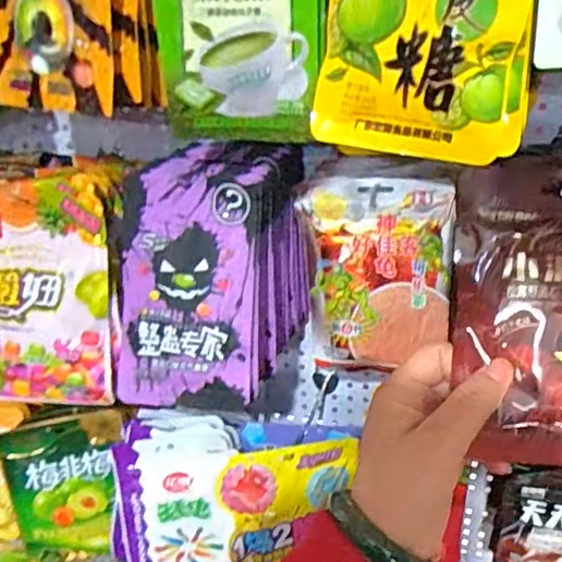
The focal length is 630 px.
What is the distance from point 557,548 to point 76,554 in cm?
43.8

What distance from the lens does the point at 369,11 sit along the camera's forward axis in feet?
1.188

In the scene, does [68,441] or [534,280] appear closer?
[534,280]

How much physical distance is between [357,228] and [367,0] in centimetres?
13.9

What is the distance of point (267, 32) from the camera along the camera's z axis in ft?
1.294

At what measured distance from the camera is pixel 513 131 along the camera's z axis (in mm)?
363

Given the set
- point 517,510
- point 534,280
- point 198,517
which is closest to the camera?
point 534,280

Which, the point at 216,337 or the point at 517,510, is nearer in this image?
the point at 216,337

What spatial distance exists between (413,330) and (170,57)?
23.6cm

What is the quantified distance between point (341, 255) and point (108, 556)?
377 mm

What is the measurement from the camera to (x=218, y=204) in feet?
1.446

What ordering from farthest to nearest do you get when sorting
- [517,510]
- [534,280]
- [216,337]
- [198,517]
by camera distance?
[198,517]
[517,510]
[216,337]
[534,280]

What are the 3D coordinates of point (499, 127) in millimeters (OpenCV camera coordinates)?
(121, -81, 360)

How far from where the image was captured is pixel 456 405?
31.4 cm

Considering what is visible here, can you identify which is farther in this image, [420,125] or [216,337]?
[216,337]

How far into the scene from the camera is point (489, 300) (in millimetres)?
346

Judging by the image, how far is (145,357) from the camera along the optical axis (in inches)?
17.84

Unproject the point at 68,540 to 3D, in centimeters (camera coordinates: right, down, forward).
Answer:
(-20.2, 24.8, 57.8)

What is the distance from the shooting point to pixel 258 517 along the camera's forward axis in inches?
20.62

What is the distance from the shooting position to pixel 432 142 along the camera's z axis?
0.371 meters

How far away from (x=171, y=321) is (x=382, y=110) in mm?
197

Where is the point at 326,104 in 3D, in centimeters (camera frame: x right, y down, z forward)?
(2.7, -9.9, 38.8)

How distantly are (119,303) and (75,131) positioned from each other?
192 mm
